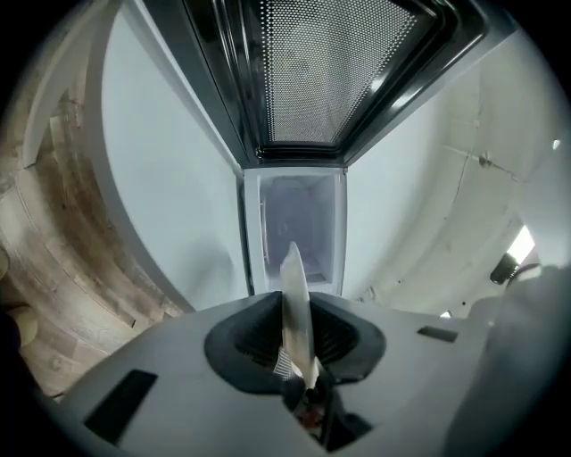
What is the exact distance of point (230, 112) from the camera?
0.389 ft

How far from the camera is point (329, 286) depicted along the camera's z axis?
1.096 feet

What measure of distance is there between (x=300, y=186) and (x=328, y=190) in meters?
0.211

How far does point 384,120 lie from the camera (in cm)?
11.9

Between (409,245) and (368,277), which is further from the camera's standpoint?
(368,277)

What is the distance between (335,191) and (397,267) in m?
2.950

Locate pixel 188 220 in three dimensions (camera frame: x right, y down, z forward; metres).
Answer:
(-0.105, -0.008, 0.124)

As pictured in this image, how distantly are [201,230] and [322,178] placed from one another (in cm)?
29.1

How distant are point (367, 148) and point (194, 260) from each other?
0.296 m

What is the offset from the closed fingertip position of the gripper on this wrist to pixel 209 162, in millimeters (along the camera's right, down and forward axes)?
(-116, -143, 50)

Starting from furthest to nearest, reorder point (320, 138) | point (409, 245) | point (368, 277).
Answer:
point (368, 277) → point (409, 245) → point (320, 138)

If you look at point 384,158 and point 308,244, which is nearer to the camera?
point 308,244

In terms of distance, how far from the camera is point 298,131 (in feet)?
0.593

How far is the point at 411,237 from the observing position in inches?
75.39

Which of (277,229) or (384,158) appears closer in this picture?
(277,229)

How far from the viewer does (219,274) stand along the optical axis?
0.638 ft

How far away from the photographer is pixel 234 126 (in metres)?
0.143

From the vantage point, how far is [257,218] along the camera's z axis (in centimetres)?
29.7

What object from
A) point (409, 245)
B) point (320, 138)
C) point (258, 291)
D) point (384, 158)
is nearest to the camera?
point (320, 138)

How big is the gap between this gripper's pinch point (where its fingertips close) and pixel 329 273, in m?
0.254

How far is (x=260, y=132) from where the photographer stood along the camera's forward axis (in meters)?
0.177

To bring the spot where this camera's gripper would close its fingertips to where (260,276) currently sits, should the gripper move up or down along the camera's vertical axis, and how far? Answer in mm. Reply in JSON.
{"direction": "down", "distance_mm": 67}

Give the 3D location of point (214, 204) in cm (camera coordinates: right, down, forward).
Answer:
(-10.9, -3.5, 18.6)

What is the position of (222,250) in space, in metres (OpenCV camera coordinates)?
(-0.109, 0.038, 0.212)

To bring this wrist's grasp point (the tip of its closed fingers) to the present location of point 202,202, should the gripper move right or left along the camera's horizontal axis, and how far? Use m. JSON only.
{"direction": "left", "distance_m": 0.115}

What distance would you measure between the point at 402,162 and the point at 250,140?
184.5cm

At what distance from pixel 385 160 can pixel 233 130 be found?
66.01 inches
